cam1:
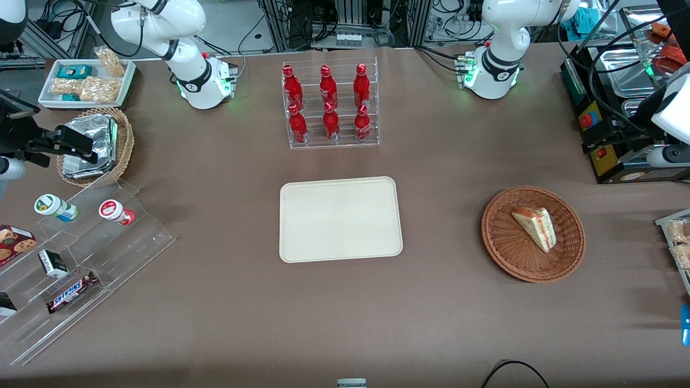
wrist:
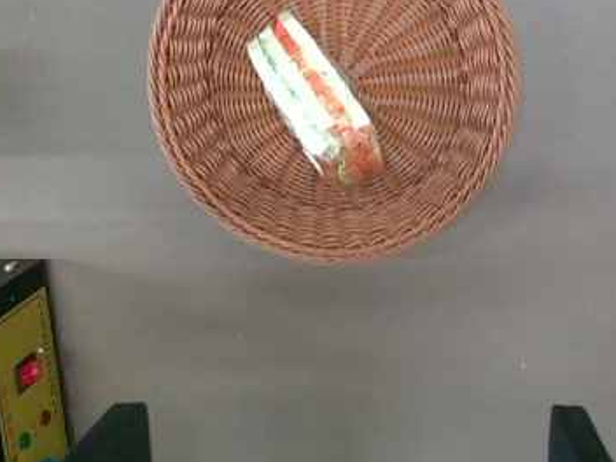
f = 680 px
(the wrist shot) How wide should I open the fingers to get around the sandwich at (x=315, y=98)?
5.0 cm
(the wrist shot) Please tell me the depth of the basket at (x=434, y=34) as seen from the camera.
57.3 cm
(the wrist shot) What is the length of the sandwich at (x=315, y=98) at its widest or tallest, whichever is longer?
14.0 cm
